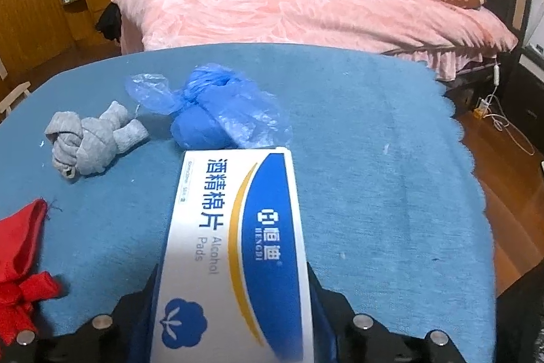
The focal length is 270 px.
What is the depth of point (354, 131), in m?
0.18
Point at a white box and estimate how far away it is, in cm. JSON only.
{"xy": [232, 303], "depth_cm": 8.7}
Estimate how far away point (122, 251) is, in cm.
14.2
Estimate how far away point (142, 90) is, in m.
0.17
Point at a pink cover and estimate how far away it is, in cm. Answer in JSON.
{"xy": [315, 1], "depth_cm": 45.0}
